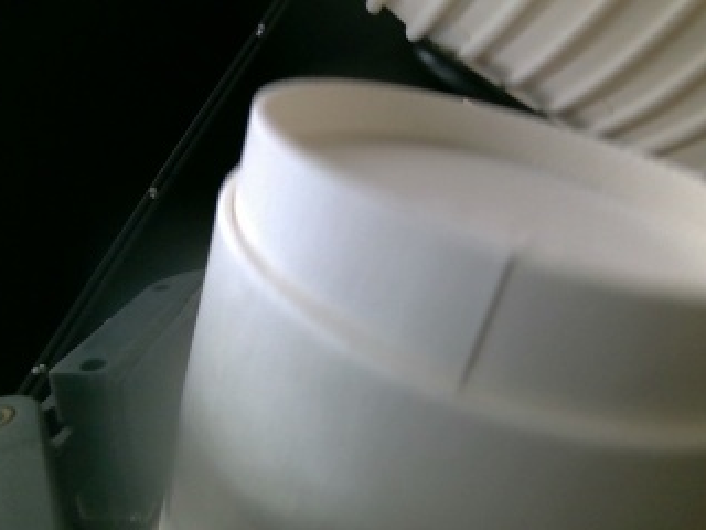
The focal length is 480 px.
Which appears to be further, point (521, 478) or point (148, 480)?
point (148, 480)

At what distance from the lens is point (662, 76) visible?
10.2 centimetres

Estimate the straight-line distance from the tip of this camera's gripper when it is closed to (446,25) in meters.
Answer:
0.066

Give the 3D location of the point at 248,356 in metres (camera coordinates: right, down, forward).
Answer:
(-0.012, 0.011, 0.057)

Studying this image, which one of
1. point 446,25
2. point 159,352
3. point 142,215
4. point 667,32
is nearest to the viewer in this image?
point 159,352

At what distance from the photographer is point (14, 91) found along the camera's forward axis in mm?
1052

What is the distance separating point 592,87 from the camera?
0.357 feet

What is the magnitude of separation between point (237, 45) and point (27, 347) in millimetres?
896

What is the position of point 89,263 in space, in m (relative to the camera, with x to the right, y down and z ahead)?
(-0.613, -0.003, 1.124)

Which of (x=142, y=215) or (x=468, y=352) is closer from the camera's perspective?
(x=468, y=352)

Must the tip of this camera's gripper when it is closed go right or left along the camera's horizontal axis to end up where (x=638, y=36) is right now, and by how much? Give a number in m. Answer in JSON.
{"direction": "right", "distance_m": 0.049}

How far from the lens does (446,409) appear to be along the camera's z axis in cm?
5.1

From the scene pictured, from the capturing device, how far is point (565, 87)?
0.114 metres

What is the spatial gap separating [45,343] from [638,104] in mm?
1255

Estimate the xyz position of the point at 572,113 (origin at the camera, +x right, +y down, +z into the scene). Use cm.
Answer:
(5.0, -3.5, 10.8)

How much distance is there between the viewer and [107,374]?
0.064 meters

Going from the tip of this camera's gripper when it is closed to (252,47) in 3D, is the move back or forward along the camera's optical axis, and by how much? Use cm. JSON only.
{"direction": "forward", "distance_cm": 116.1}

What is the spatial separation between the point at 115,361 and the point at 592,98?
114mm

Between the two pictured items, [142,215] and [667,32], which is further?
[142,215]

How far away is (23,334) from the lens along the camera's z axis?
107.0 centimetres

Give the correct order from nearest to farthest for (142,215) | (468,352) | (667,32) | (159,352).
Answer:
(468,352)
(159,352)
(667,32)
(142,215)

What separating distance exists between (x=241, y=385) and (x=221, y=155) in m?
1.261

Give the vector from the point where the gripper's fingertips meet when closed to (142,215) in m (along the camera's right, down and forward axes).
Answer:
(-0.521, -0.127, 1.057)

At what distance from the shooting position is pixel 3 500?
2.00 inches

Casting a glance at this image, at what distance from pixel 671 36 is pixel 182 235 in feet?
3.967

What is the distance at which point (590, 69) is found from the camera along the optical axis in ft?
0.350
